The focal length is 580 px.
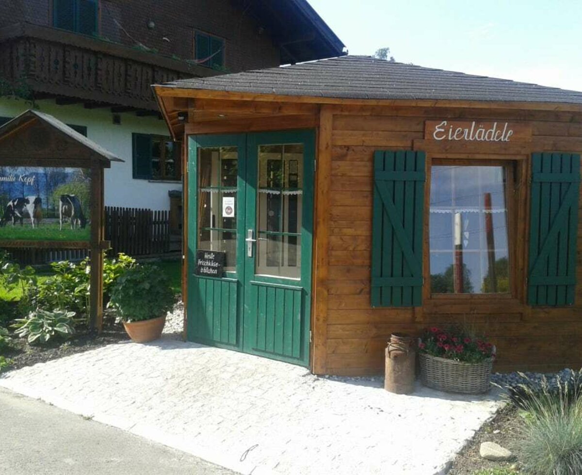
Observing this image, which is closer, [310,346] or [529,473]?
[529,473]

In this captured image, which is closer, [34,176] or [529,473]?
[529,473]

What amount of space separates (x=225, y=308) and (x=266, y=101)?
238 centimetres

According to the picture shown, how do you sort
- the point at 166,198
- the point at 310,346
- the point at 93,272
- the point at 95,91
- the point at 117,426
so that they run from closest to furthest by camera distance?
the point at 117,426 < the point at 310,346 < the point at 93,272 < the point at 95,91 < the point at 166,198

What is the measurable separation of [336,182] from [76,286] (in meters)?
4.21

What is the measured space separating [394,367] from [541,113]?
3.03 metres

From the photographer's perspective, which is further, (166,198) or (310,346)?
(166,198)

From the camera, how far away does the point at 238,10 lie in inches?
746

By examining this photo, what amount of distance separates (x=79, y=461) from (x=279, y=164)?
339 cm

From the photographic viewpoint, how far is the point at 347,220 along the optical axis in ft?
19.0

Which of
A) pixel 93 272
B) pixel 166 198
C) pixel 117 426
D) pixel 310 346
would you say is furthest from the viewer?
pixel 166 198

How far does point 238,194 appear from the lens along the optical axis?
251 inches

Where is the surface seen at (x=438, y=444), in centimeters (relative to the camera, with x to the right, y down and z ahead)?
(110, 154, 432)

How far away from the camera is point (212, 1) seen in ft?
59.8

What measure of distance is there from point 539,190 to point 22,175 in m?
6.26

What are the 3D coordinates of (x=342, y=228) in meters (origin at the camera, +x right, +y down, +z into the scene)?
(0.52, -0.09, 5.79)

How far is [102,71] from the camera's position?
13562 mm

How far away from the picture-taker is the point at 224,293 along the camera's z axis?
6531 mm

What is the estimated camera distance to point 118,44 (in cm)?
1405

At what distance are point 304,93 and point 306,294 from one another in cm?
200

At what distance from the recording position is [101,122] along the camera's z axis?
1508cm

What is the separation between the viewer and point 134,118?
1583 centimetres

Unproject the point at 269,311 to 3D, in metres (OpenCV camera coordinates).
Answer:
(-0.23, 0.80, 6.20)
